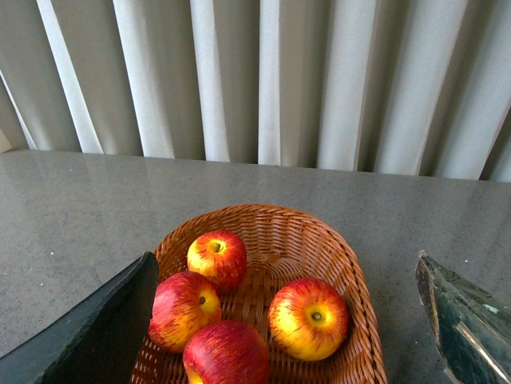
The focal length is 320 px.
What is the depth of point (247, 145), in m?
0.717
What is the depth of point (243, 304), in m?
0.363
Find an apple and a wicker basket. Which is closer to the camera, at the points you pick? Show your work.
Apple: at (227, 352), depth ≈ 23.3 cm
Wicker basket: at (291, 246), depth ≈ 42.9 cm
Compare the depths: 23.3 < 42.9
Answer: apple
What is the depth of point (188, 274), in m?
0.307
